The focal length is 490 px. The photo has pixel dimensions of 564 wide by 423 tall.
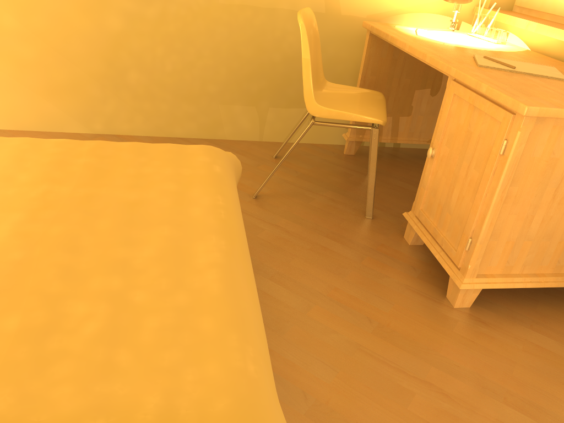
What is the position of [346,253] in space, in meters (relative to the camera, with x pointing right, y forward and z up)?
(0.25, 1.90, -0.16)

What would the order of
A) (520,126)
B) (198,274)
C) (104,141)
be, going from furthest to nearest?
(104,141)
(520,126)
(198,274)

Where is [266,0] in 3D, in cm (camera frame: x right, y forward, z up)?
(-8, 246, 107)

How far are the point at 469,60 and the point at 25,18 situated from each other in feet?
6.60

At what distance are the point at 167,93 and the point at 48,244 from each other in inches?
68.8

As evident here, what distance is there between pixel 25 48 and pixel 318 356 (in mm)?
2064

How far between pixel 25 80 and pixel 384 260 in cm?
197

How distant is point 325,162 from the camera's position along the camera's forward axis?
2.67m

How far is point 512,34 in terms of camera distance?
243 centimetres

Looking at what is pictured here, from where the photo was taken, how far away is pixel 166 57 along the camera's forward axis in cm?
252

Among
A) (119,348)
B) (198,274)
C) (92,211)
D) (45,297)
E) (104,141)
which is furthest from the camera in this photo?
(104,141)

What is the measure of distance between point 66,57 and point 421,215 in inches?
73.8

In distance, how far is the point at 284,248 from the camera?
188cm

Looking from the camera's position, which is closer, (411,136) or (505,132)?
(505,132)

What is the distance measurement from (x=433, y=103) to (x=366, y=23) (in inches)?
24.0

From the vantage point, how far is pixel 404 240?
2.04 meters

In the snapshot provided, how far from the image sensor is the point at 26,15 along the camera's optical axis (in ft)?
7.59

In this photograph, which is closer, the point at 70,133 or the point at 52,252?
the point at 52,252

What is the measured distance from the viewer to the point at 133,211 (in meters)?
1.17

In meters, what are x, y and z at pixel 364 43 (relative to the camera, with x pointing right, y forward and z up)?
(0.45, 2.66, 0.91)

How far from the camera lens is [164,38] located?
2470 mm

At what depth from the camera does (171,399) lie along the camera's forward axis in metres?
0.71
